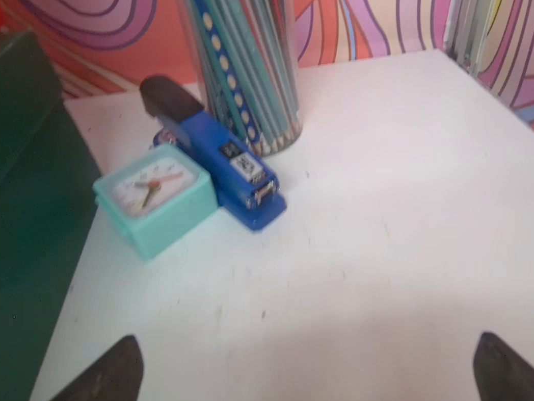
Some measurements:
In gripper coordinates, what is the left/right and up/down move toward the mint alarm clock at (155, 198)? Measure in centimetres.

left 10.4, down 3.4

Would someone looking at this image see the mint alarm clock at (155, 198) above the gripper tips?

yes

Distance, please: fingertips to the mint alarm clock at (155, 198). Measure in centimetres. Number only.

16.7

